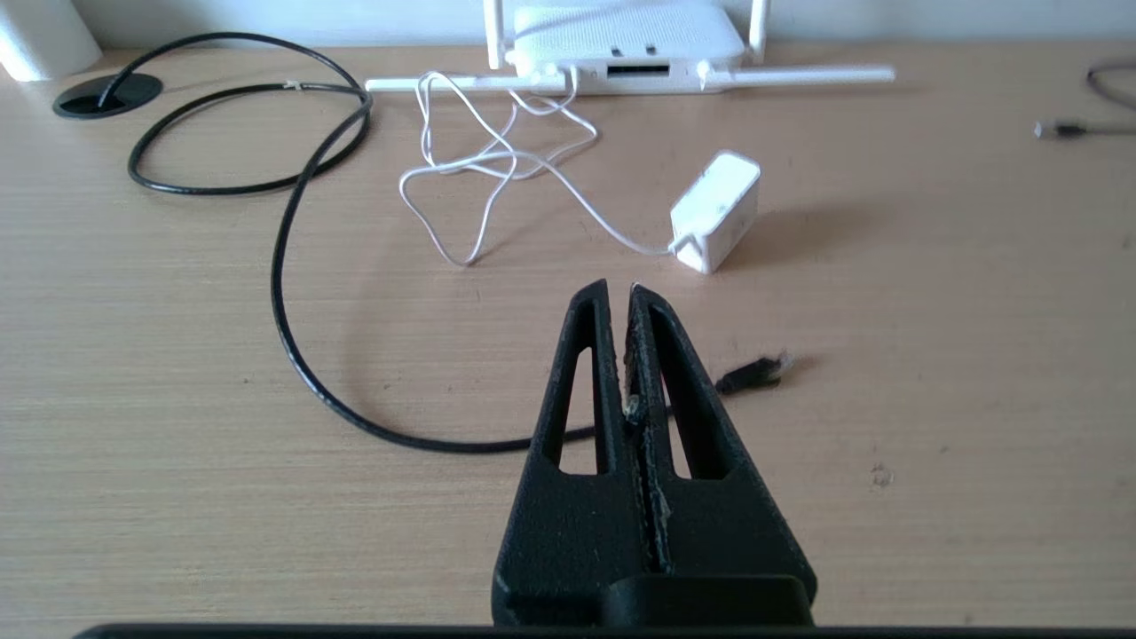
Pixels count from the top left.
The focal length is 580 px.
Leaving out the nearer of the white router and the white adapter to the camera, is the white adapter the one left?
No.
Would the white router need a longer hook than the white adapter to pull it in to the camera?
Yes.
